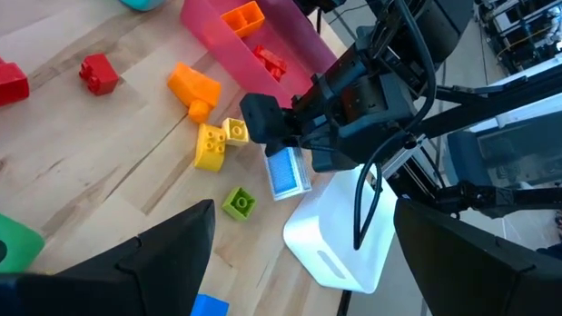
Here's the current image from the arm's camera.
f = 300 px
Operator: How far into the scene is the spot at pixel x=78, y=291, counting from the camera?
Robot: ~4.4 centimetres
Operator: Which has the lower depth value, the spot at pixel x=17, y=127 or the spot at pixel x=266, y=74?
Robot: the spot at pixel x=17, y=127
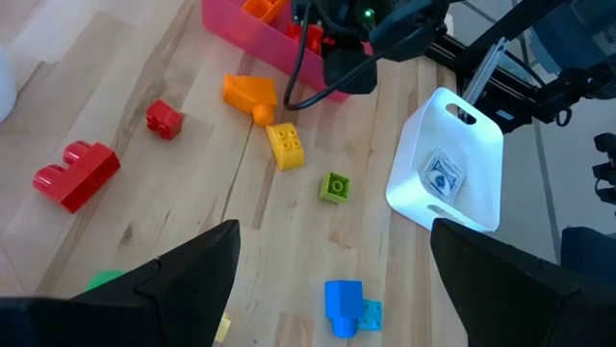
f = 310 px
Operator: How far into the scene is the spot at pixel x=533, y=284, counting from the camera?
Robot: ~6.4 centimetres
Operator: Which has the lower depth value, the spot at pixel x=104, y=27 or the spot at pixel x=552, y=173?
Robot: the spot at pixel x=104, y=27
